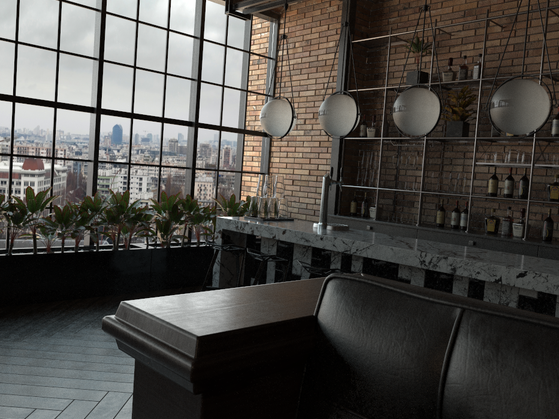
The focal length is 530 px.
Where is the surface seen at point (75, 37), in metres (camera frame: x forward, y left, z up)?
(5.46, 2.08, 1.76)

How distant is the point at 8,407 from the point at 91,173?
3233 mm

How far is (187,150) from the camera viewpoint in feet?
21.3

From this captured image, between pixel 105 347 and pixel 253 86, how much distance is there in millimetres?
4278

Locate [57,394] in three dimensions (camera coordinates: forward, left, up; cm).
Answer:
(302, 125, -104)

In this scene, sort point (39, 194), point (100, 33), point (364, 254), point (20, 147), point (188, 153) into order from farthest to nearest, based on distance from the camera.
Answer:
point (188, 153) > point (100, 33) > point (20, 147) > point (39, 194) > point (364, 254)

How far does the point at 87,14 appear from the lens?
552cm

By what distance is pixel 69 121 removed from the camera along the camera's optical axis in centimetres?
550

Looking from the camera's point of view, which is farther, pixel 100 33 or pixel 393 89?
pixel 393 89

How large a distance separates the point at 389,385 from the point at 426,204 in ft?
18.6

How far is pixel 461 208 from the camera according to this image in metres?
5.66

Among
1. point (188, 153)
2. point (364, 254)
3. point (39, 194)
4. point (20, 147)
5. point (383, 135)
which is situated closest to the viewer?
point (364, 254)

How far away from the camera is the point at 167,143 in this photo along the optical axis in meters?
6.30

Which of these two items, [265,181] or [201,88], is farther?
[201,88]

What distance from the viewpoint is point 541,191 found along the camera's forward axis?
5067mm

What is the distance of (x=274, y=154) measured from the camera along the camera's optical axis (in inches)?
285

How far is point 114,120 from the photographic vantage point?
5.83 meters

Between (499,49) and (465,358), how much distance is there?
560 centimetres

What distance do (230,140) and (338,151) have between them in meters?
1.47

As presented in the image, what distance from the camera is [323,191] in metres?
4.43

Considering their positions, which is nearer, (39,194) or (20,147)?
(39,194)

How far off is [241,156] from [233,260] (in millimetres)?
2377

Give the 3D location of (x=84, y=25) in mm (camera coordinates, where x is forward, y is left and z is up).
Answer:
(5506, 2016, 1902)
